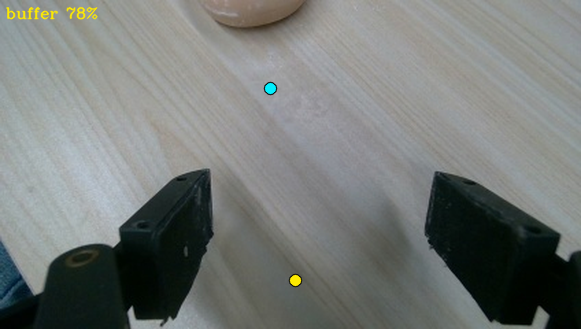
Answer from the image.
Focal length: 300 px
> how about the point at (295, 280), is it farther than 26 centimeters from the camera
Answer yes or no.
no
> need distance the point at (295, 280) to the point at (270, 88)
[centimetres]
7.9 centimeters
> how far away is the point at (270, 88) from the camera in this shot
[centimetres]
12.9 centimeters
